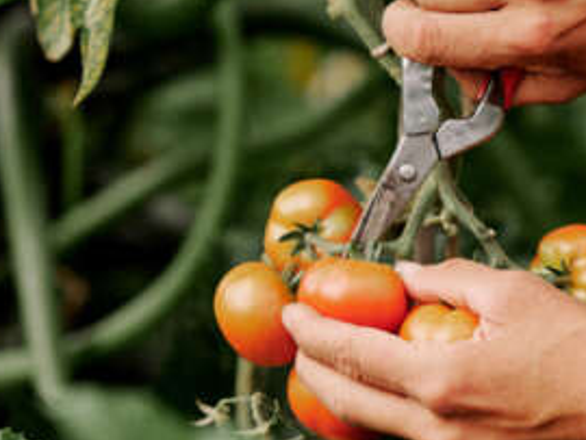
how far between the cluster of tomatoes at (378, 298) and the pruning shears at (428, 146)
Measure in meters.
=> 0.065 meters
